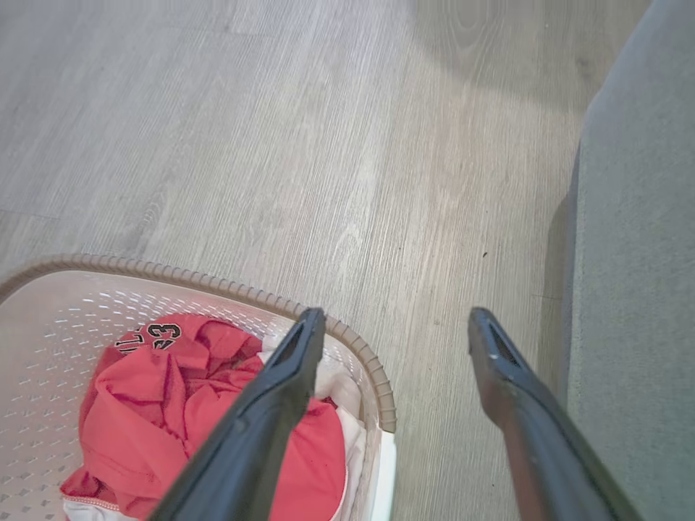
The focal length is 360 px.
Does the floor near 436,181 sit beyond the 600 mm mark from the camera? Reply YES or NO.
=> NO
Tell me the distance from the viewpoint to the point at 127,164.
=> 47.6 cm
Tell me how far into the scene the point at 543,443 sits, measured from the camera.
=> 6.0 cm
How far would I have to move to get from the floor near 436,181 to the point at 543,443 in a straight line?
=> 38.3 cm
